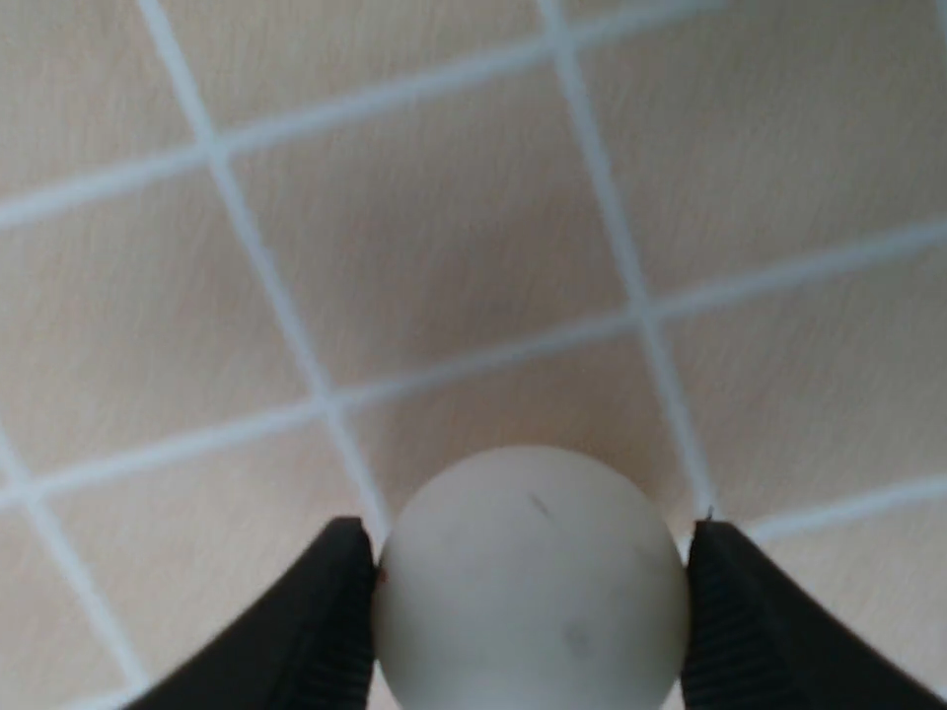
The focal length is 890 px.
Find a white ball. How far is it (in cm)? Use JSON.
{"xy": [531, 609], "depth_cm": 9.4}
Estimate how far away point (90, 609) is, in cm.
13.6
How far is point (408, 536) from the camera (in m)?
0.103
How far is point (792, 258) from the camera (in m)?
0.119
